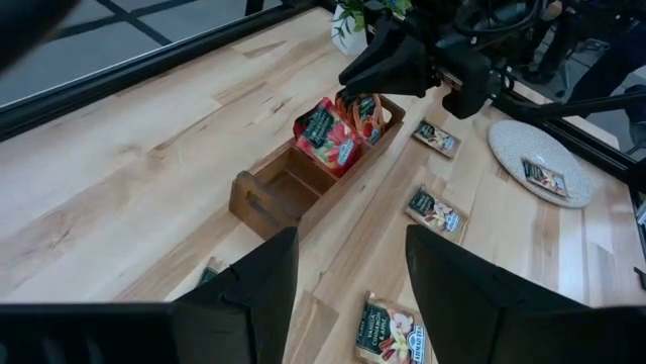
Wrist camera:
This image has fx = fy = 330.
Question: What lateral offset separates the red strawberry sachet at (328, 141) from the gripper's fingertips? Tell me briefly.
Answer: From here, 0.007 meters to the left.

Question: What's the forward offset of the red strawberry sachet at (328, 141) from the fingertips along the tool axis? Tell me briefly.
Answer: 0.262 meters more.

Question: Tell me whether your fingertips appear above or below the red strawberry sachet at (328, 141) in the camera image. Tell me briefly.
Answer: The fingertips appear below the red strawberry sachet at (328, 141) in the camera image.

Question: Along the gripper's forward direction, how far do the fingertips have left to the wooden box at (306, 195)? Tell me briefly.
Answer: The wooden box: 0.248 meters.

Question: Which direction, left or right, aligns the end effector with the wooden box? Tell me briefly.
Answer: left

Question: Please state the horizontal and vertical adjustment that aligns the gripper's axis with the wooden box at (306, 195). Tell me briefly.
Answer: You'd move 0.032 meters to the left and 0.082 meters down.

